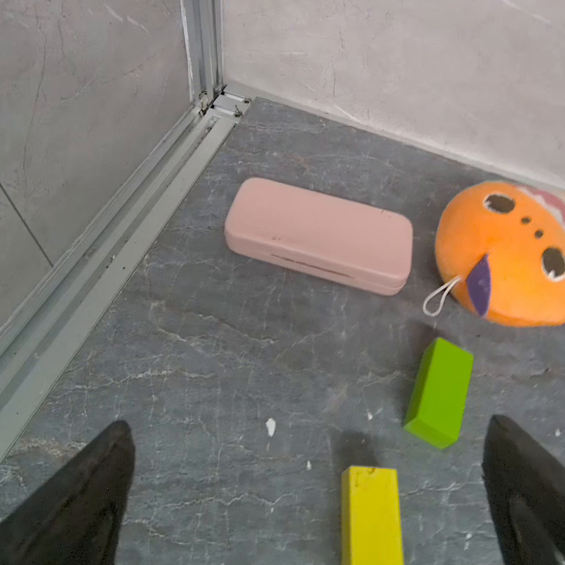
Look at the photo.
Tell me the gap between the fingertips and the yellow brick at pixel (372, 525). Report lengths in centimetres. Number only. 16.5
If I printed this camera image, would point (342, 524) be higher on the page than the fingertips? no
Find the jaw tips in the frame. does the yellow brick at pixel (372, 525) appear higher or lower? lower
